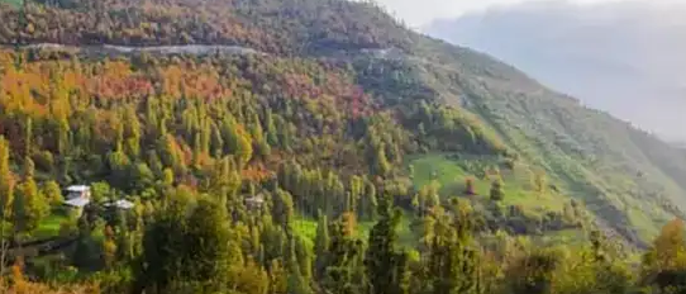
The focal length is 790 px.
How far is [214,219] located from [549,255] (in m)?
30.3

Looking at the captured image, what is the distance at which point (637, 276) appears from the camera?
2606 inches

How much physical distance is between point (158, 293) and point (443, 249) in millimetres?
27364

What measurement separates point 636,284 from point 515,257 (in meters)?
15.4

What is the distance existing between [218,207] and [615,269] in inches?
1440

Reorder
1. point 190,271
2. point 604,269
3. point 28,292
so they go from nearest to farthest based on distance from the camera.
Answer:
point 28,292 < point 604,269 < point 190,271

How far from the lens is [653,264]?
3023 inches

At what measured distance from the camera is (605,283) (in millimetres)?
58098

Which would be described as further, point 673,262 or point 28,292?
point 673,262

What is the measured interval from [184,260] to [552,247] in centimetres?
3385

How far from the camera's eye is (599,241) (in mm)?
78032

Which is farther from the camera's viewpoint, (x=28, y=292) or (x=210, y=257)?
(x=210, y=257)

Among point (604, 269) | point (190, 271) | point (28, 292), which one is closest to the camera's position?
point (28, 292)

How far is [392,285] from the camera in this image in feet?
247

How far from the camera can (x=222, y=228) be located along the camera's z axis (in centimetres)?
7428

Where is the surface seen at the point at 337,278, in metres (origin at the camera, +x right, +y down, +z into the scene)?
(-0.56, 12.67, 76.22)

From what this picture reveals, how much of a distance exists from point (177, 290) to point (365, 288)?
19.9 meters

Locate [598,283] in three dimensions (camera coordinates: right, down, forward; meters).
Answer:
(18.92, 10.11, 58.68)

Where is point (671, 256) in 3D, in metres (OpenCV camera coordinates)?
(32.47, 10.85, 78.41)

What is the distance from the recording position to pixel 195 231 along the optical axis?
73.1 meters

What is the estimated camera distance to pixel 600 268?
62.7m

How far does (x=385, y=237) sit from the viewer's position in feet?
249
